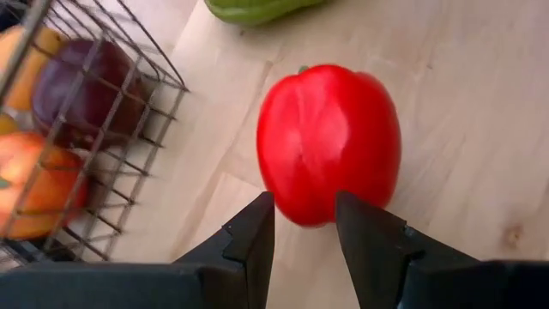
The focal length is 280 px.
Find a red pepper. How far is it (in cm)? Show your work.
Position in the image: (328, 130)
Edges: (259, 162), (397, 123)
Span in pixels = √((397 - 259)² + (162 - 123)²) = 143 px
Physical span ≈ 6.8 cm
Depth = focal length · physical span / span in pixels = 280 · 6.8 / 143 = 13.3 cm
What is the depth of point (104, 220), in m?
0.230
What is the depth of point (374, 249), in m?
0.071
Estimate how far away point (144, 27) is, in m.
0.254
